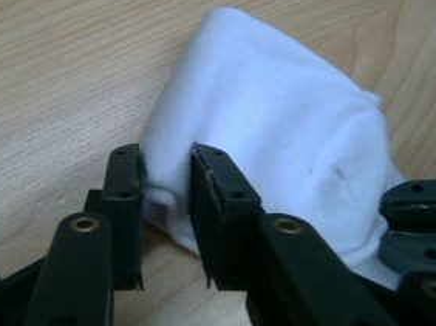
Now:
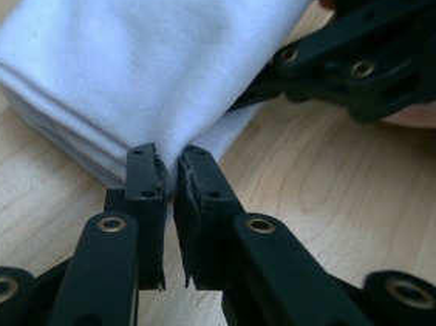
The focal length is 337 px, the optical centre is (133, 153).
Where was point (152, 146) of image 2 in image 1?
moved
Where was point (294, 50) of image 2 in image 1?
moved
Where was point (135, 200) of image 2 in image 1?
on the gripper
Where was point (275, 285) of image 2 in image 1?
on the gripper
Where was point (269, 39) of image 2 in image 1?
moved
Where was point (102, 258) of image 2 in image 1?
on the gripper
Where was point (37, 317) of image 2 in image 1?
on the gripper
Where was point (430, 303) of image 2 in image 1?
on the gripper
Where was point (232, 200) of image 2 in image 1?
on the gripper
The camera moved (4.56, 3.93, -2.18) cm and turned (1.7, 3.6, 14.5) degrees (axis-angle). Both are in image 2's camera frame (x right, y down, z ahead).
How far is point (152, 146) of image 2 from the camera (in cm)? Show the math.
In image 1: it moved, so can't triangulate
Estimated depth ≈ 9.0 cm
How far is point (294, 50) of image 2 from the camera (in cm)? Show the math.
In image 1: it moved, so can't triangulate
Estimated depth ≈ 10.8 cm
